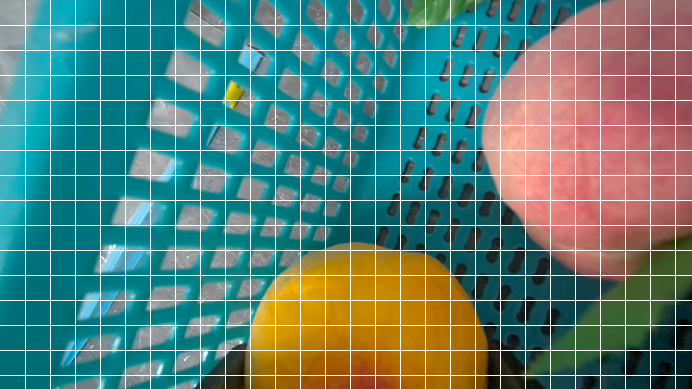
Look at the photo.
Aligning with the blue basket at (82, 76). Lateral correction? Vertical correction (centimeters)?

left by 5.2 centimetres, up by 8.2 centimetres

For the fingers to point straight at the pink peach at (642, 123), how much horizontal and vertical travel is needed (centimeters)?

right by 5.0 centimetres, up by 7.4 centimetres

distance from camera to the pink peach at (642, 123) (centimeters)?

5.5 centimetres

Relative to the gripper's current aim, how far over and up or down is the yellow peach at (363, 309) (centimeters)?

left by 0.2 centimetres, up by 3.0 centimetres

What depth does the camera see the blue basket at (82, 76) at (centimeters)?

5.5 centimetres

